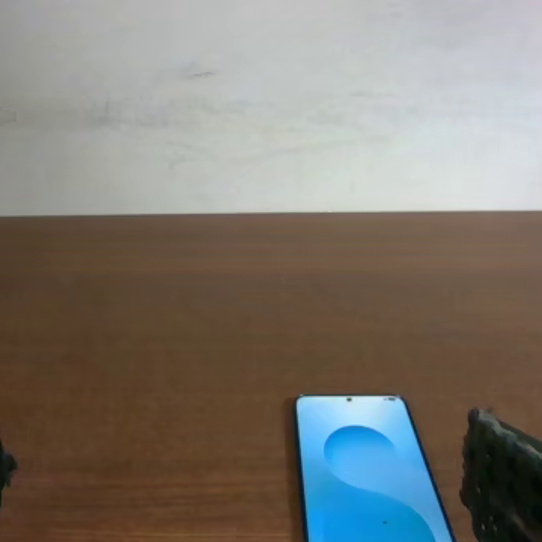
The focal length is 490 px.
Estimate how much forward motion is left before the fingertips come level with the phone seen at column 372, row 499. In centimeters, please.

Something like 11.3 cm.

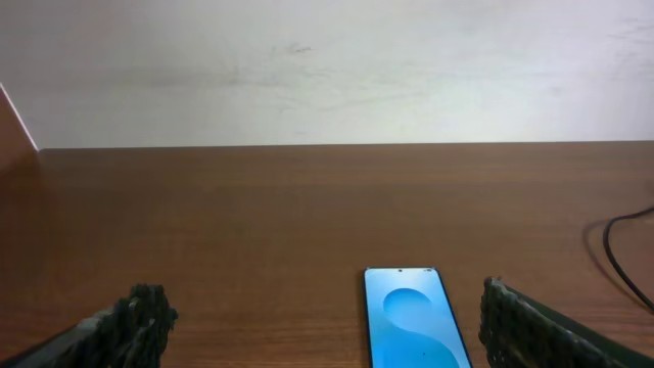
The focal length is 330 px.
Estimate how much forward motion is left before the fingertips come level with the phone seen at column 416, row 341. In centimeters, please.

Something like 11.0 cm.

